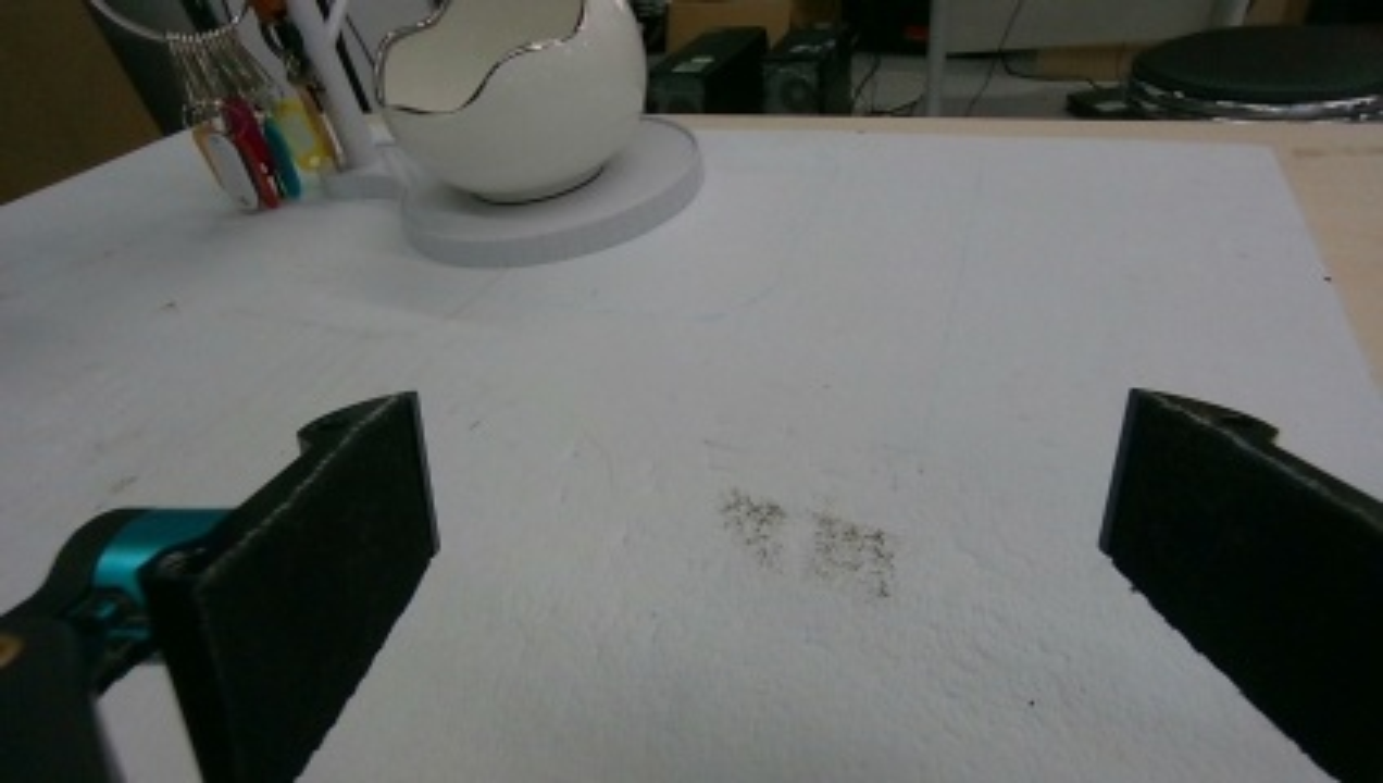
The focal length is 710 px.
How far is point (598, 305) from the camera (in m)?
0.302
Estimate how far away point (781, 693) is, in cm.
16.1
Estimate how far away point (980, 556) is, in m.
0.182
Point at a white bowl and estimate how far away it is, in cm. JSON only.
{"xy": [510, 79], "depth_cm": 30.0}
